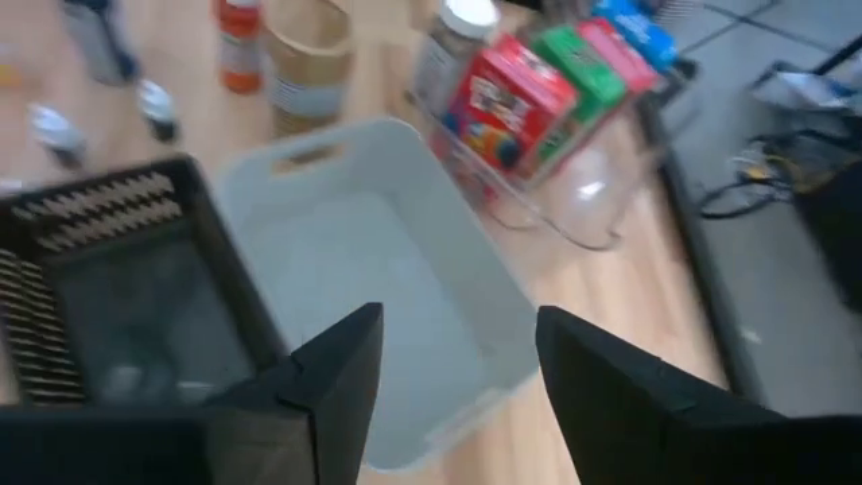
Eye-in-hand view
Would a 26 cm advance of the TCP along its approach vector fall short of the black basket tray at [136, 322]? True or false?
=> False.
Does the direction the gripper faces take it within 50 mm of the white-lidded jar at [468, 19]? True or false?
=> False.
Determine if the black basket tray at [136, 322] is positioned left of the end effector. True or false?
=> True.
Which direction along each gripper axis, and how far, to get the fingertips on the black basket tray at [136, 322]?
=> Left: 19.1 cm, then down: 8.3 cm, then forward: 13.8 cm.
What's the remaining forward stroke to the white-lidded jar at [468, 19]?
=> 27.9 cm.
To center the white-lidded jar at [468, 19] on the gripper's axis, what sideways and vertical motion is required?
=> Right: 1.9 cm, then up: 10.1 cm.
